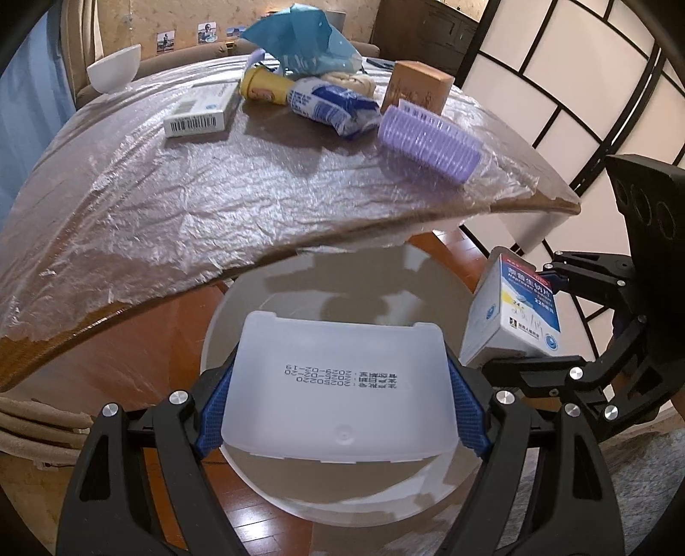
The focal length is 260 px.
The segment joining the translucent white plastic box located at (338, 385) and the yellow tube located at (263, 87) has a length of 221 millimeters.
The brown box located at (417, 87) appears at a camera distance of 173 millimeters.
The white carton located at (201, 113) is more remote from the camera than the plastic-covered table located at (171, 205) by 25 millimeters.
Measured point to point, the blue-white packet located at (334, 107) and the brown box located at (417, 87) are 85 millimeters apart.
Depth-wise, the white trash bin located at (240, 308) exceeds the translucent white plastic box located at (338, 385) by 128 millimeters.
